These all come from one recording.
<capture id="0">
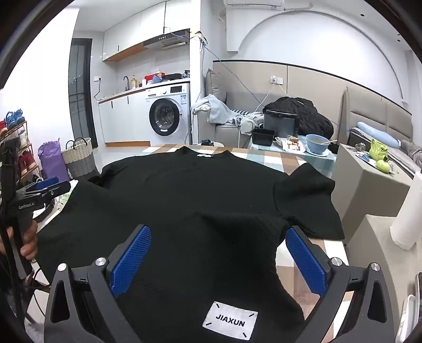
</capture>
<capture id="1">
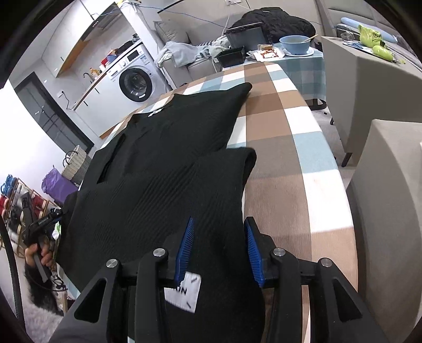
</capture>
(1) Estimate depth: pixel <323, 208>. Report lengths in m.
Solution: 0.133m
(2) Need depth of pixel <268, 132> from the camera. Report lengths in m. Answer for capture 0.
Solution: 1.147m
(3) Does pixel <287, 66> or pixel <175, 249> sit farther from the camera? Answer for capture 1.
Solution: Pixel <287, 66>
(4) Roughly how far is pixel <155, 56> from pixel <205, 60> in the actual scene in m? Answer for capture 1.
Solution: 0.720m
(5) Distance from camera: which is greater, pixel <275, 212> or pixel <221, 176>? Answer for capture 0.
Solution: Pixel <221, 176>
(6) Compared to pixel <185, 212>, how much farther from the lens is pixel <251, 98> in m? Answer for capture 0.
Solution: 1.983m
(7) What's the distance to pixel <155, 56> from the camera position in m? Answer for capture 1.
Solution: 1.389m
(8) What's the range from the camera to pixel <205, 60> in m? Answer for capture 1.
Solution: 1.243m
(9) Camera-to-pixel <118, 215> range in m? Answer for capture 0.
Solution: 0.293m
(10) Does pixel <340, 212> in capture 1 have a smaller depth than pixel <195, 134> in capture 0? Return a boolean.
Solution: True
